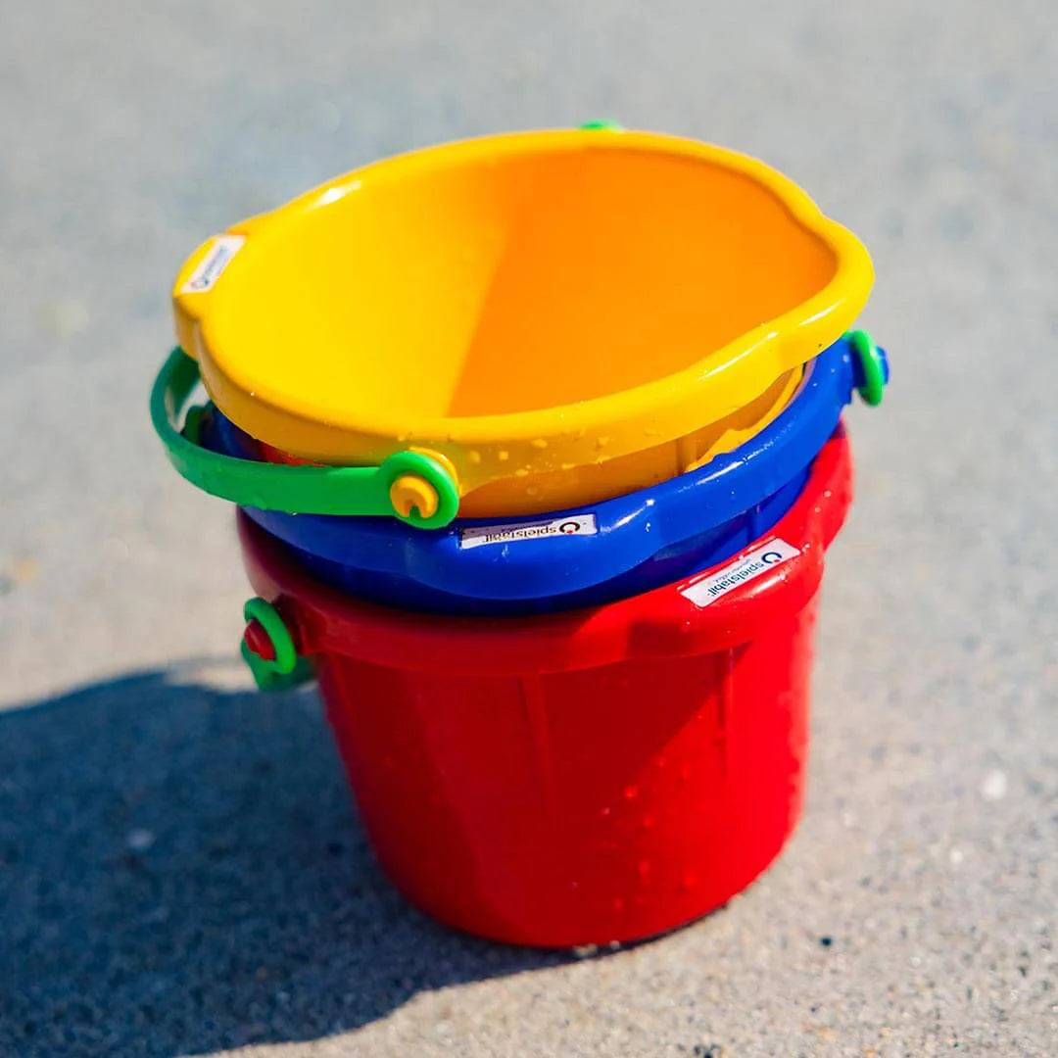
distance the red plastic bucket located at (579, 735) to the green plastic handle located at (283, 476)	0.105 meters
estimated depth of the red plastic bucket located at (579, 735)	0.552 meters
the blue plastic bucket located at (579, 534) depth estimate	0.500 meters
